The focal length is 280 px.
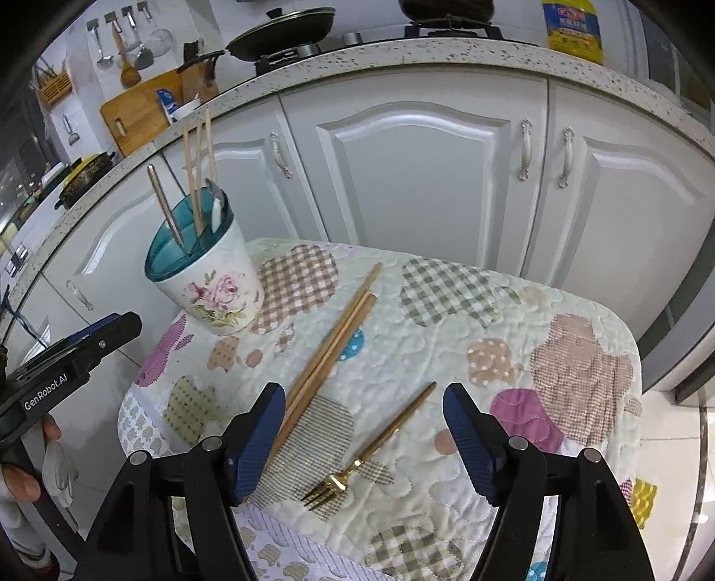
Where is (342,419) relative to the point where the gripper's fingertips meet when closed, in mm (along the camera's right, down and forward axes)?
(-16, 49, 89)

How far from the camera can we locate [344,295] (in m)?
0.301

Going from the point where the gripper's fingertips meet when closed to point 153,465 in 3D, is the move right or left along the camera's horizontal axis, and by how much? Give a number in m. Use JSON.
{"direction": "left", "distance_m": 0.067}

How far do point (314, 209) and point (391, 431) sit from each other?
1.673 feet

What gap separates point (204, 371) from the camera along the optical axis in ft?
0.906

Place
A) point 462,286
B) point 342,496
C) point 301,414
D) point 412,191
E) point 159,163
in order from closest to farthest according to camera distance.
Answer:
1. point 342,496
2. point 301,414
3. point 462,286
4. point 412,191
5. point 159,163

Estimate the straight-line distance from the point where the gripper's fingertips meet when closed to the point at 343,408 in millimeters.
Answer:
104

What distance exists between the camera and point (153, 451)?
0.221 m

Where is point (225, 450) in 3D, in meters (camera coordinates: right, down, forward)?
(-0.041, 0.040, 0.069)

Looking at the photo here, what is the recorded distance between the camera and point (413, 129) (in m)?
0.358

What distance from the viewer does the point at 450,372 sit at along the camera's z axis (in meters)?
0.223

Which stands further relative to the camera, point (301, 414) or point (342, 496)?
point (301, 414)

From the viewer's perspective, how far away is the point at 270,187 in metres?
0.552

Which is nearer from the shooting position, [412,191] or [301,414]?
[301,414]

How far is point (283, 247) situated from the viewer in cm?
38.1

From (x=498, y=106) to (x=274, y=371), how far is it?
0.457 metres

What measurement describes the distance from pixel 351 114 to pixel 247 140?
0.238m

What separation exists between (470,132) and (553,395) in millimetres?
378

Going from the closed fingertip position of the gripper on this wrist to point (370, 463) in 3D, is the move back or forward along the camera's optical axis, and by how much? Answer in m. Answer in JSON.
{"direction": "forward", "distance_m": 0.061}

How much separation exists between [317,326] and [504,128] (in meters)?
0.391

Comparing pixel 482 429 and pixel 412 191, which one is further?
pixel 412 191

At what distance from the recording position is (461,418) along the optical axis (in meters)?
0.093

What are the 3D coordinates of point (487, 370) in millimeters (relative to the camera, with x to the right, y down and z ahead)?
(109, 45, 216)

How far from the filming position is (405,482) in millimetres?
175

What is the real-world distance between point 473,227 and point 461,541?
49.1 centimetres

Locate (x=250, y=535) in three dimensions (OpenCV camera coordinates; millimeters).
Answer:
(-91, 181, 162)

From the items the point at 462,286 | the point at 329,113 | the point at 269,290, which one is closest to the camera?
the point at 462,286
